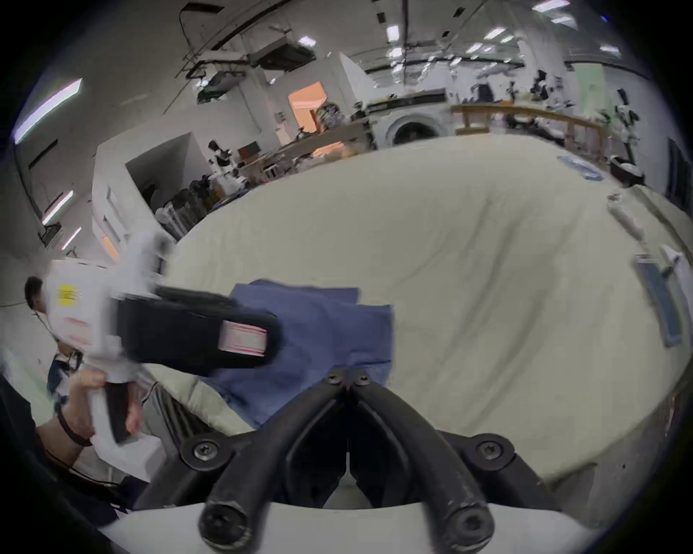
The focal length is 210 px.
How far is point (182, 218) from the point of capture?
369.3 centimetres

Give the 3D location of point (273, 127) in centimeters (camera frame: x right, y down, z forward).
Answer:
(-214.8, -443.8, 476.6)

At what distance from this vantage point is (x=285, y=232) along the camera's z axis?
0.459m

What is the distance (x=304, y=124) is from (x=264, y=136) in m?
1.317

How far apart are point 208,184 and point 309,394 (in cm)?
531.9

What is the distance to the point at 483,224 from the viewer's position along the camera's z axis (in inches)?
10.29

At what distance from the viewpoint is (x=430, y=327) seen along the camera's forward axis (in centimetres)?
18.7

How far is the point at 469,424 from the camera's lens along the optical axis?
0.113 meters

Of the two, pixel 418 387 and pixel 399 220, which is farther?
pixel 399 220

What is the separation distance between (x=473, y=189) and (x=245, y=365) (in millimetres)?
467

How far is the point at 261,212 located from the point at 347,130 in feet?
3.913

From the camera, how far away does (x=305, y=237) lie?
405 millimetres

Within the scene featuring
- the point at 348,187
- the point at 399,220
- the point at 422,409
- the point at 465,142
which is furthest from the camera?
the point at 465,142

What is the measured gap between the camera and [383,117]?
1145 mm

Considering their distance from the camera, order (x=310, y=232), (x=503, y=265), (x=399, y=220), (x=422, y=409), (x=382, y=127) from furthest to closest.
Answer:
(x=382, y=127) → (x=310, y=232) → (x=399, y=220) → (x=503, y=265) → (x=422, y=409)

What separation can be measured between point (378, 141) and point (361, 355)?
5.154ft

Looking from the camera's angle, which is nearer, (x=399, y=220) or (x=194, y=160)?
(x=399, y=220)

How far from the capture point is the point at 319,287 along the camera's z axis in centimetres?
28.3

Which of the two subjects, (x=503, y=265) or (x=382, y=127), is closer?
(x=503, y=265)

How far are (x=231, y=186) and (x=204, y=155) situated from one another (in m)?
1.568

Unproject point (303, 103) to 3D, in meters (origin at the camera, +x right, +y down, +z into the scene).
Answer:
(-1.334, -5.376, 4.774)

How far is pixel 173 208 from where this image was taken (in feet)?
10.765

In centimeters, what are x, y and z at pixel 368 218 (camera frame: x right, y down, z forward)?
(4.2, -11.3, 37.9)
